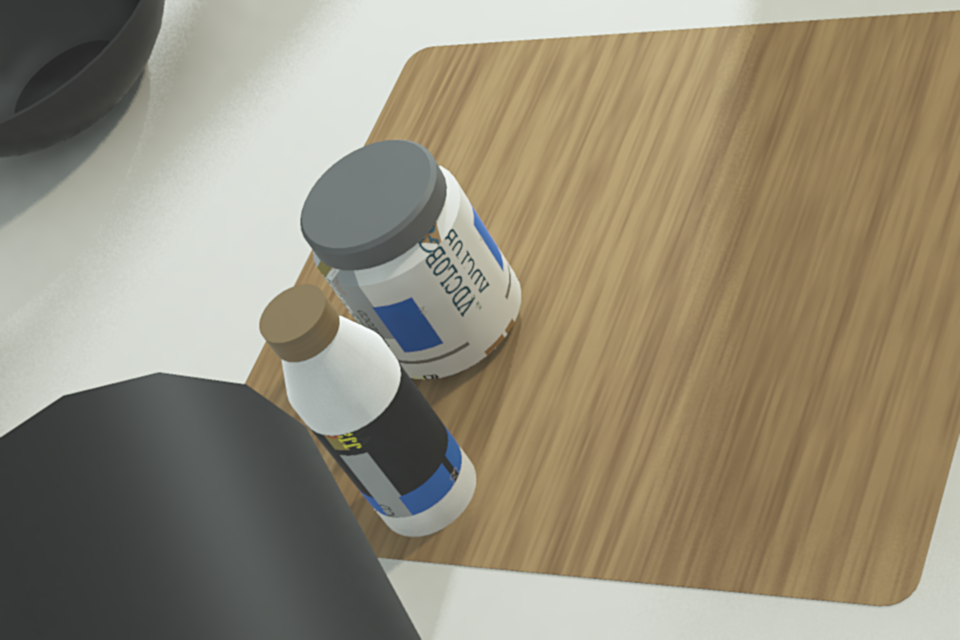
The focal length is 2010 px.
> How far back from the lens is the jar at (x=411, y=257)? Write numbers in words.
eighty-seven centimetres
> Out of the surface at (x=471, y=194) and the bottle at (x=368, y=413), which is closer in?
the bottle at (x=368, y=413)
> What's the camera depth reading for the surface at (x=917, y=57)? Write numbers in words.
ninety-three centimetres
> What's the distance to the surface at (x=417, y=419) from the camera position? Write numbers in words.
eighty-four centimetres
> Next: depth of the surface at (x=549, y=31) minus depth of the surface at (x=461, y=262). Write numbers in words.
eighteen centimetres
